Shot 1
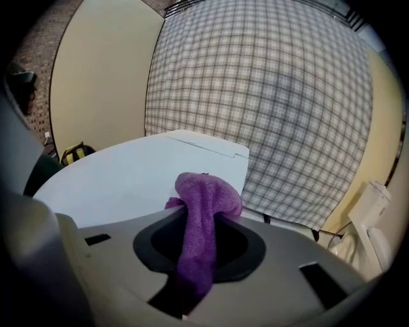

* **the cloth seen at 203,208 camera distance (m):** 0.101
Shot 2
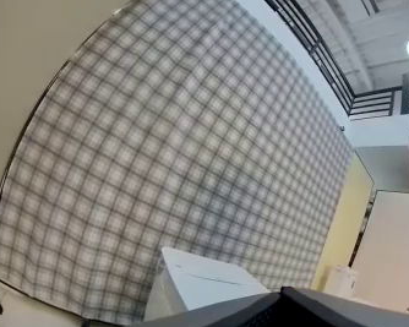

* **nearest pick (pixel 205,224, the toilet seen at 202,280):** toilet seen at 202,280
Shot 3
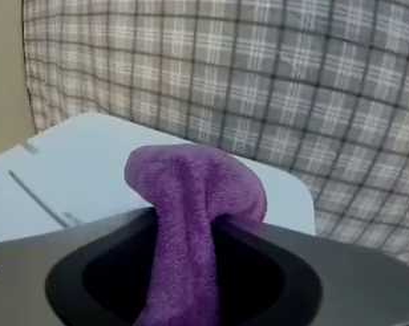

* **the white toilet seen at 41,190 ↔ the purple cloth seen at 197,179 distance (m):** 0.207
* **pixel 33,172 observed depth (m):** 0.212
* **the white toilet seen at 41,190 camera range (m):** 0.197
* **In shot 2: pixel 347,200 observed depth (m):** 1.388
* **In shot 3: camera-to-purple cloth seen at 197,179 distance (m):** 0.105
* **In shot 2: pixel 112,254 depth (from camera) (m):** 0.724
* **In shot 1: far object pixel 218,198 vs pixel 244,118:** pixel 244,118
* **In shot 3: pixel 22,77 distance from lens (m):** 0.632
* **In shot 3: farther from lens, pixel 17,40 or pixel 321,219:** pixel 17,40
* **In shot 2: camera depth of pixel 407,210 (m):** 1.222
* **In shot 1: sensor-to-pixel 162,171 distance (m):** 0.202
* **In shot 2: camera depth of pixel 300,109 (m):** 1.129
